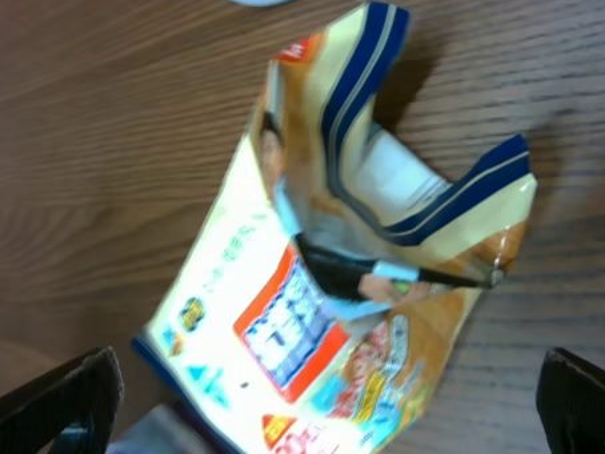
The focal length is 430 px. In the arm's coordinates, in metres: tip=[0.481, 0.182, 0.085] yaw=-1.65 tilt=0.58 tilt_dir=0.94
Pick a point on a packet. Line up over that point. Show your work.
Packet: pixel (313, 258)
Spot straight below the gripper: (440, 271)
Offset right in the picture ≈ -0.013 m
Offset up in the picture ≈ 0.021 m
Picture right, in the arm's axes = (cos(yaw), sin(yaw)) = (cos(-1.65), sin(-1.65)) = (-0.079, -0.997)
Picture up, in the arm's axes = (-sin(yaw), cos(yaw)) = (0.997, -0.079)
Move = offset right × picture right + offset up × picture up = -0.013 × (-0.079, -0.997) + 0.021 × (0.997, -0.079) = (0.022, 0.011) m
Target = tip + move = (0.481, 0.182) + (0.022, 0.011) = (0.503, 0.193) m
Length of the move = √(0.022² + 0.011²) = 0.025 m
Lined up to begin with (within 0.02 m)? 0.025 ≥ 0.02, so no
